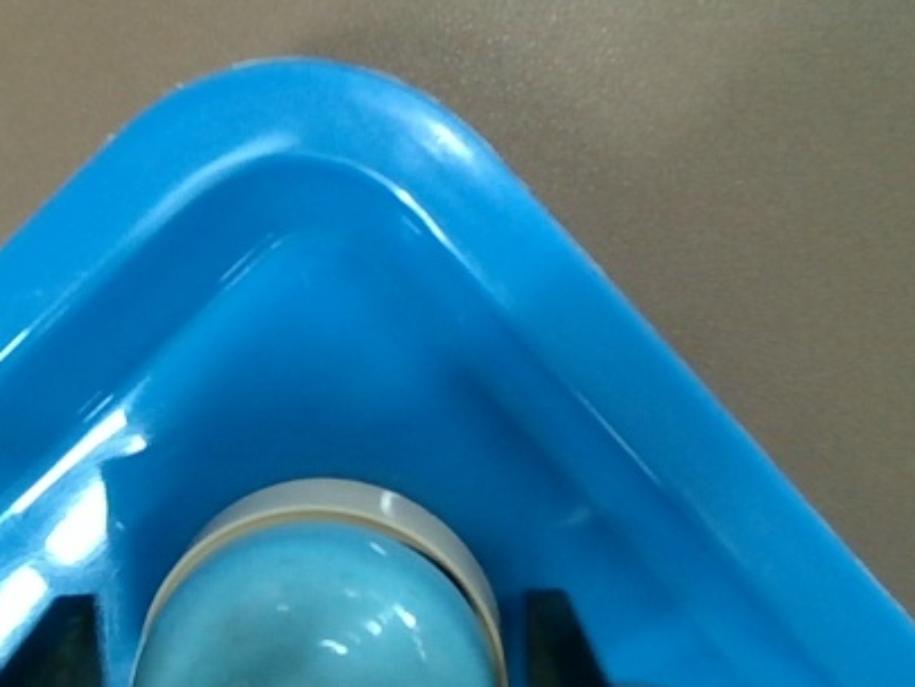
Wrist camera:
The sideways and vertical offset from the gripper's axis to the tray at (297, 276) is 0.2 centimeters to the left and 6.5 centimeters up.
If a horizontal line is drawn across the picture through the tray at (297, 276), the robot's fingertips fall below it.
